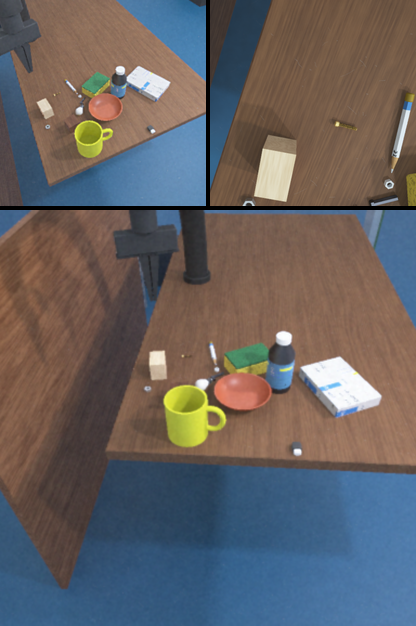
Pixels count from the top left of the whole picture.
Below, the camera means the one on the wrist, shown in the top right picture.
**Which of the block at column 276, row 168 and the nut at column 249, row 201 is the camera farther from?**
the nut

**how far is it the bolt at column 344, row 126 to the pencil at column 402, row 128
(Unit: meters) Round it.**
0.07 m

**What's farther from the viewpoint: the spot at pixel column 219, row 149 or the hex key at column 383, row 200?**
the spot at pixel column 219, row 149

